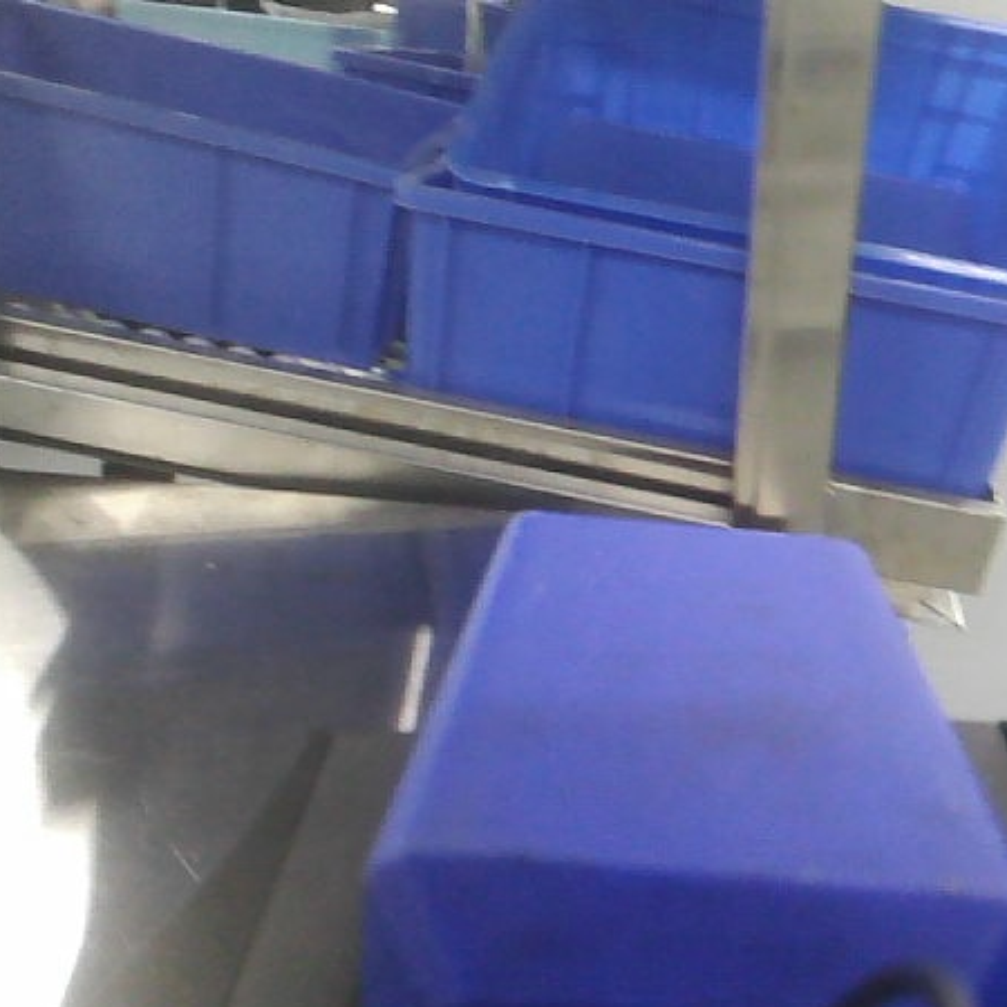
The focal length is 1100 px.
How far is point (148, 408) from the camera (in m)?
0.790
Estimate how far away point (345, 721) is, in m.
0.535
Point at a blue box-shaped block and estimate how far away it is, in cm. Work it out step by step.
Pixel: (690, 806)
Edge pixels: (397, 794), (981, 794)
Span in pixels = 981 − 397 = 584 px
Actual span ≈ 4.1 cm
Distance from the camera = focal length × actual span / span in pixels = 1100 × 4.1 / 584 = 7.7 cm
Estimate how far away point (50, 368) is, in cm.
82.1
